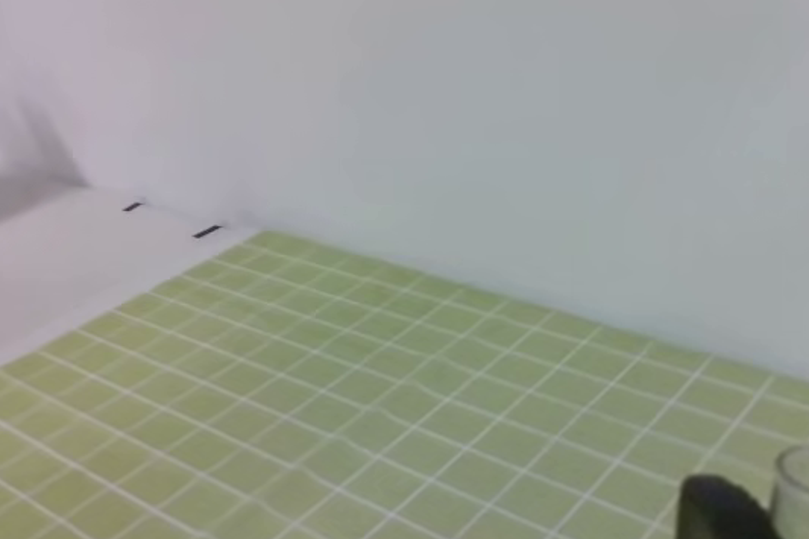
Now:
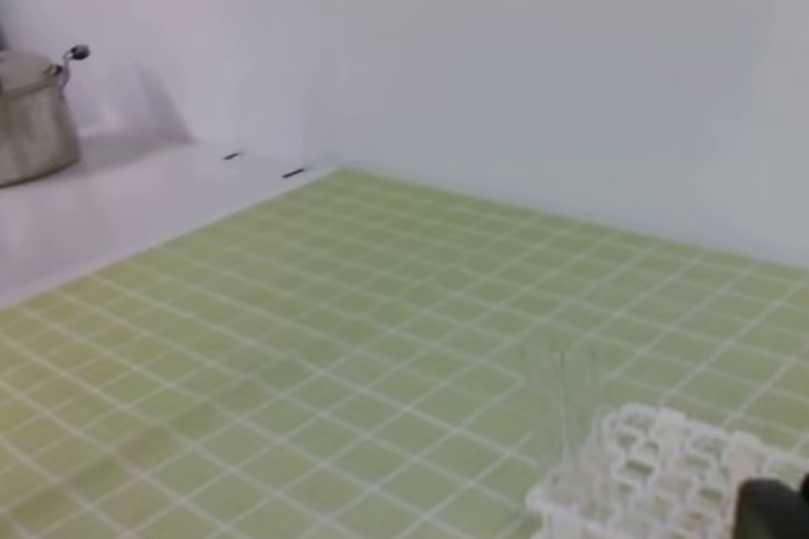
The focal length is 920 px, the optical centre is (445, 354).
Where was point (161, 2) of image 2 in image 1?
[40, 27]
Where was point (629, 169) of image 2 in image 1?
[613, 257]
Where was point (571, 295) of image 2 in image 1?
[556, 429]
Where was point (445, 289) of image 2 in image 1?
[399, 419]
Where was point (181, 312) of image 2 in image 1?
[65, 459]
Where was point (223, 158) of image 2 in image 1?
[123, 210]
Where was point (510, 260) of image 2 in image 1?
[476, 372]
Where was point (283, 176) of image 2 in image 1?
[194, 236]
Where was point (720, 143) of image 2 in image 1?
[728, 237]
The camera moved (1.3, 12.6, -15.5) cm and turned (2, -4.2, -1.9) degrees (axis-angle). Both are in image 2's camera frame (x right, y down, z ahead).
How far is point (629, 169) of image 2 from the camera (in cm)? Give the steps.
Match in image 1: (613, 257)
Lens distortion: small
With the camera's turn undone = (613, 257) rotated by (-2, 4.2, 1.9) degrees = (686, 295)
Shift in y = 295 - 169 = 126 px
Pixels from centre = 295 - 354 = -59 px
Depth = (focal length × move down - pixels from centre × move ahead) / shift = (920 × 12.6 - (-59) × (-15.5)) / 126 = (11592 - 914.5) / 126 = 10677.5 / 126 = 84.7 cm
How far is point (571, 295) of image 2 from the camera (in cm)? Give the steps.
Match in image 1: (556, 429)
Lens distortion: small
With the camera's turn undone = (556, 429) rotated by (-2, 4.2, 1.9) degrees = (623, 467)
Shift in y = 467 - 295 = 172 px
Pixels from centre = 467 - 354 = 113 px
Depth = (focal length × move down - pixels from centre × move ahead) / shift = (920 × 12.6 - 113 × (-15.5)) / 172 = (11592 - (-1751.5)) / 172 = 13343.5 / 172 = 77.6 cm
